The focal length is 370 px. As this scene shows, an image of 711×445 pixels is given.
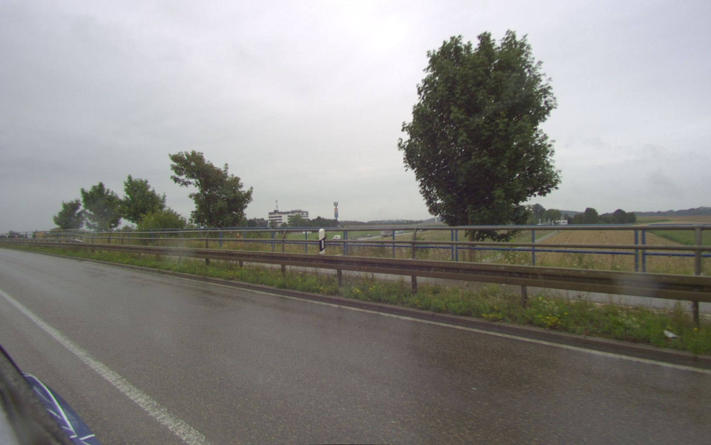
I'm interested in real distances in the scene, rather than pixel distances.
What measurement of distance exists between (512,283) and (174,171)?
913 inches

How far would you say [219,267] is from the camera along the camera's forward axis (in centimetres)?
1177

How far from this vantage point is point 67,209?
2155 inches

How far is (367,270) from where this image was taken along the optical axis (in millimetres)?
7115

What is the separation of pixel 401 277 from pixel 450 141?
18.8 ft

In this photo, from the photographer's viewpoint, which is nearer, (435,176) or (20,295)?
(20,295)

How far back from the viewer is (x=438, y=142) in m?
11.9

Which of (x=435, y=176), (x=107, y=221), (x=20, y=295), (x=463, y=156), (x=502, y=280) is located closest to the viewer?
(x=502, y=280)

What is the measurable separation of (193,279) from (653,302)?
412 inches

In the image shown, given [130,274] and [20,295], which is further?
[130,274]

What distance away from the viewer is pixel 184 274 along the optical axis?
37.3ft

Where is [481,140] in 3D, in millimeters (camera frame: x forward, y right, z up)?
(10955, 3917, 2331)

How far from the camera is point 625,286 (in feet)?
15.3

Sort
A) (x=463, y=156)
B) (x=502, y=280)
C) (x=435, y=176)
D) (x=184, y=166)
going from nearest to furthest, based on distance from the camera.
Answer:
(x=502, y=280)
(x=463, y=156)
(x=435, y=176)
(x=184, y=166)

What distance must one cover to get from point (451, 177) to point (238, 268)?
769 cm

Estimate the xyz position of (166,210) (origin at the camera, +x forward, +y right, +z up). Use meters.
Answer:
(30.55, -15.20, 0.85)

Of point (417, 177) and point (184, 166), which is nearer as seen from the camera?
point (417, 177)

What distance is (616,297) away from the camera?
512cm

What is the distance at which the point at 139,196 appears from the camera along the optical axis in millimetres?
32158

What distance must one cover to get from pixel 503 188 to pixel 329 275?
5640 millimetres

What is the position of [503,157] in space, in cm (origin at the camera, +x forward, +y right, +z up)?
(1076, 447, 181)

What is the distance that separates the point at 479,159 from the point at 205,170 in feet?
56.3

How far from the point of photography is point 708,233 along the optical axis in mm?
4492
